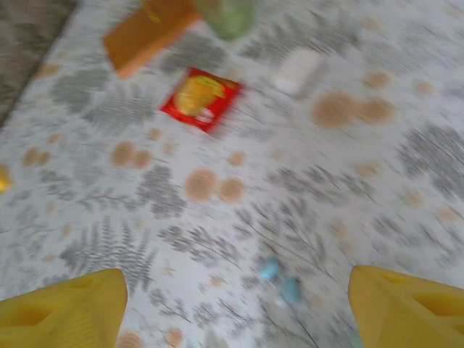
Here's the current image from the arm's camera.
* **the tiny pale blue-white plastic earbud near (270,270) lateral side relative to the gripper:** right
* **L/R of the red packet near (204,96) w.r.t. gripper:** left
* **the red packet near (204,96) depth along approach from the gripper tips (m):** 0.308
* **jaw tips to the tiny pale blue-white plastic earbud near (270,270) forward along the approach axis (m):** 0.128
